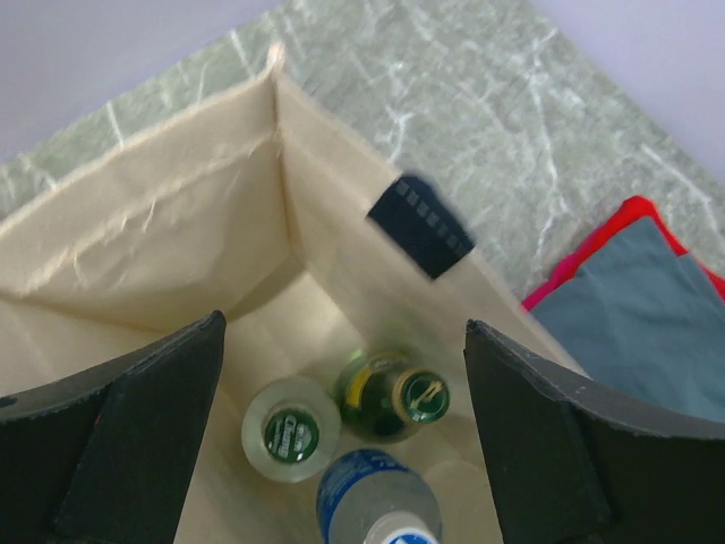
Prompt: Which direction, right or left, would a robot push the tall beige canvas bag at (x=232, y=209) to get it to the blue-capped plastic bottle?
Response: Right.

Prompt: To line up sideways with the dark green cap at (x=290, y=431), should the gripper move to the left or to the right?
Response: Left.

Prompt: When the tall beige canvas bag at (x=232, y=209) is moved to the blue-capped plastic bottle, is the motion up or down in the image?
Response: Down.

